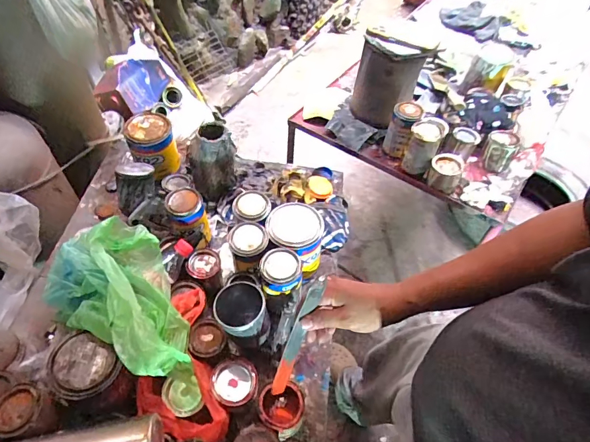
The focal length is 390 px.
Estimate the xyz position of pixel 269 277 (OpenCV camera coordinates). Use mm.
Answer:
(-44, 94, 652)

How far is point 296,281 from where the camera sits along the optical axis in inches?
26.22

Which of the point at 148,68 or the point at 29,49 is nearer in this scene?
the point at 29,49

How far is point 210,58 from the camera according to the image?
7.829ft

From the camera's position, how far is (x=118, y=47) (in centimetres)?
178.9

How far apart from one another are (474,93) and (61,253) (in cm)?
109.7

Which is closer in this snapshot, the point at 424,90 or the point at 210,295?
the point at 210,295

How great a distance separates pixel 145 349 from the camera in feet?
1.61

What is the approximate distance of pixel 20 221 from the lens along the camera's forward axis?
29.23 inches

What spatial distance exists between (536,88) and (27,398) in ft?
4.80

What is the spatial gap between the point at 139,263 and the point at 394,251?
4.238 feet

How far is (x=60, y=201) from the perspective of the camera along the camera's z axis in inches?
36.43

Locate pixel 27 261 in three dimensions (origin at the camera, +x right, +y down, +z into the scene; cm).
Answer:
(-57.7, 8.7, 80.4)

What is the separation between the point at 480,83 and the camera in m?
1.17

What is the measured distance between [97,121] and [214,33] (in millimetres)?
1622

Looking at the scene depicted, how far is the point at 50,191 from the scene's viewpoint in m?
0.90

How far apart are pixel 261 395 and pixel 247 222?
0.954 feet

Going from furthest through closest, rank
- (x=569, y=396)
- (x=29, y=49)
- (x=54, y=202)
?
(x=54, y=202) > (x=29, y=49) > (x=569, y=396)

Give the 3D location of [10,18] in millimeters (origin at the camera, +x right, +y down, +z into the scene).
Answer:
(-581, -414, 759)

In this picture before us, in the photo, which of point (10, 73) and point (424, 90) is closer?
point (10, 73)

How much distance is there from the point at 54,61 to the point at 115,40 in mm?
1065

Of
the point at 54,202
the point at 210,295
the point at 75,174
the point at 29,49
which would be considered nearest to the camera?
the point at 210,295

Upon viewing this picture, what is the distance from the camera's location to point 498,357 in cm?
35.0
